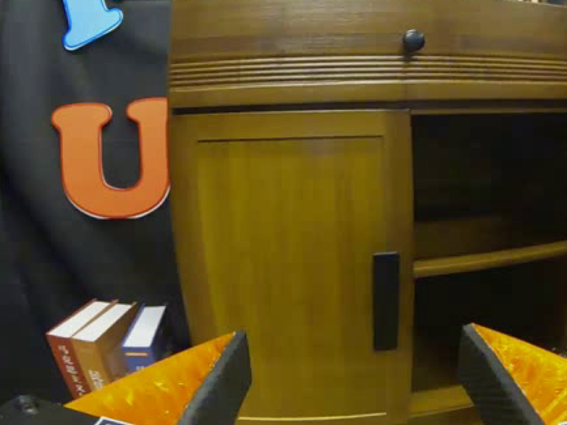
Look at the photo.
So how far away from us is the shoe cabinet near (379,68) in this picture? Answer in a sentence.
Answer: The distance from the camera to the shoe cabinet near (379,68) is 0.411 m.
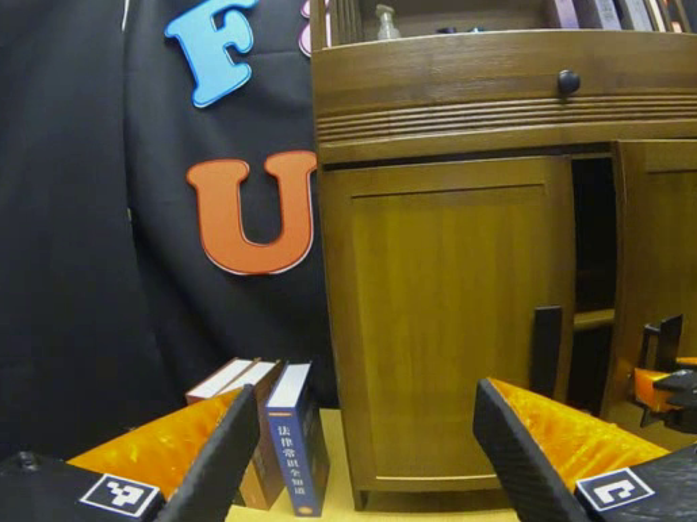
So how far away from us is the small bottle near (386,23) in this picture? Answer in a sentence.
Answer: The distance from the camera to the small bottle near (386,23) is 0.672 m.
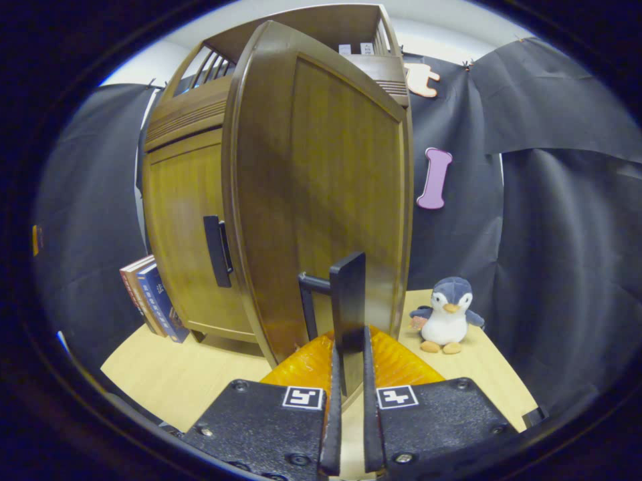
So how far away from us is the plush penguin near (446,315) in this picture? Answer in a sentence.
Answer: The distance from the camera to the plush penguin near (446,315) is 0.404 m.
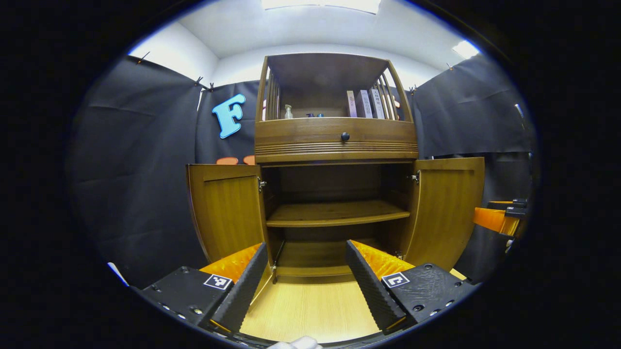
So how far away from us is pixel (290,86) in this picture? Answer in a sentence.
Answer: The distance from the camera to pixel (290,86) is 0.709 m.
